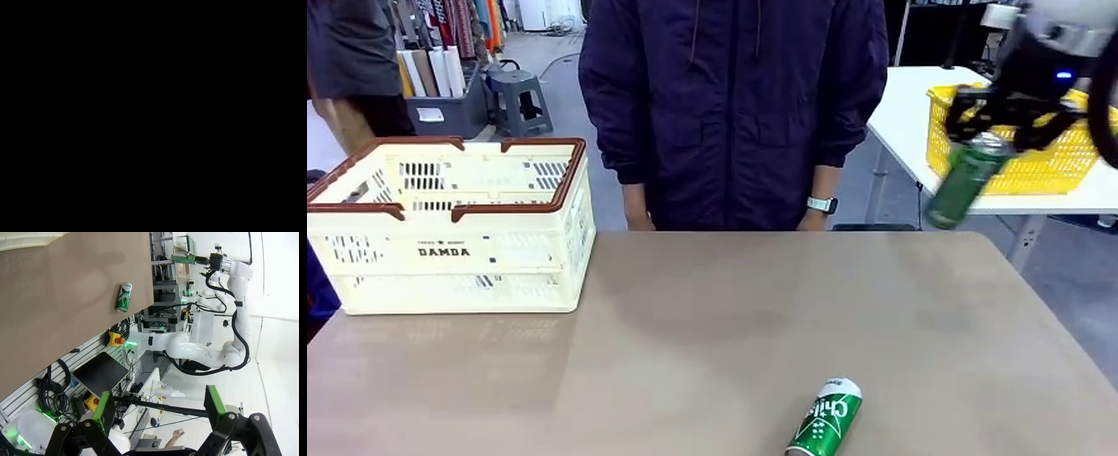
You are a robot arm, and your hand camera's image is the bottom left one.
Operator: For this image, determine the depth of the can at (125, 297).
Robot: 73.1 cm.
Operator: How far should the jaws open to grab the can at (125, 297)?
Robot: 5.3 cm.
